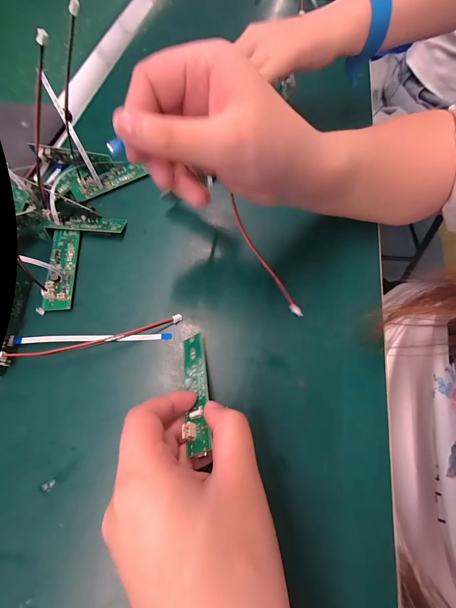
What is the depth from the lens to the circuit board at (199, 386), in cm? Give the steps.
Edges: (192, 336), (198, 458)
Physical span across the line of sight: about 8.2 cm
Span in pixels = sqrt((198 - 192)^2 + (458 - 336)^2) = 122 px
Focal length: about 270 px
Distance = focal length * physical span / span in pixels = 270 * 8.2 / 122 = 18.1 cm
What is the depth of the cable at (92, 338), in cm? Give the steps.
Edges: (14, 340), (171, 336)
Physical span across the line of sight: about 12.2 cm
Span in pixels = sqrt((171 - 14)^2 + (340 - 336)^2) = 157 px
Distance = focal length * physical span / span in pixels = 270 * 12.2 / 157 = 21.0 cm
